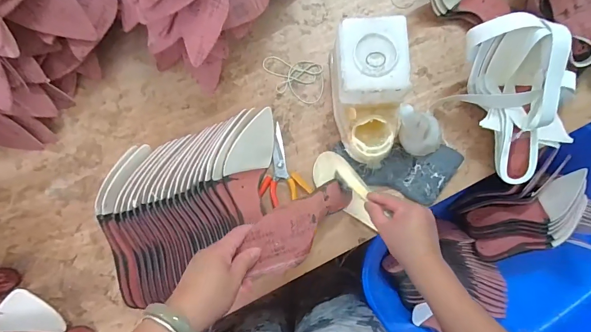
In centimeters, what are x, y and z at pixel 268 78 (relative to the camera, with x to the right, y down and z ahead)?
(-4.5, -15.4, 63.4)

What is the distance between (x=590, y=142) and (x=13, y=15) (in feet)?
3.533

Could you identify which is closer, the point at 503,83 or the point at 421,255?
the point at 421,255

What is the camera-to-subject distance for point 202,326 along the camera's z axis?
364mm

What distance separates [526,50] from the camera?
1.545ft

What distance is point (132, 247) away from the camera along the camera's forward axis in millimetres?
556

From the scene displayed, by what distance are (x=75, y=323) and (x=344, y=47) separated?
61.8 cm

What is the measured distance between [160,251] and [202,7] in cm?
36.4

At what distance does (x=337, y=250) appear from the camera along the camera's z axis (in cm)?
59.0

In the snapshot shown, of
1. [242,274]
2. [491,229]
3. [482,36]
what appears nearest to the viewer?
[242,274]

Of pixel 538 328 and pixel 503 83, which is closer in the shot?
pixel 503 83

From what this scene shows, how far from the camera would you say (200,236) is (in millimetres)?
548

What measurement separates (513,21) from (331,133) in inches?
12.34

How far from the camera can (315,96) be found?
0.626m

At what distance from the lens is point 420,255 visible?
419 mm

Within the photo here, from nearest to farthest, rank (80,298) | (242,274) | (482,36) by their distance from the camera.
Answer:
(242,274), (482,36), (80,298)

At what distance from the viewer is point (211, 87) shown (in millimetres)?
641

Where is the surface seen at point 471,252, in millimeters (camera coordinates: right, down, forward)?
(396, 193, 754)

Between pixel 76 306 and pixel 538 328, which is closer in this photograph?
pixel 76 306

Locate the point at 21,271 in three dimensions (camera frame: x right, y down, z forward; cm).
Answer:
(-45.5, 17.7, 61.9)

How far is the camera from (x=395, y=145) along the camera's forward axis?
599 millimetres

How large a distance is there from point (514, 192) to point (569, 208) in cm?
12.5

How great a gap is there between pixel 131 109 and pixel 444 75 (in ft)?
1.832
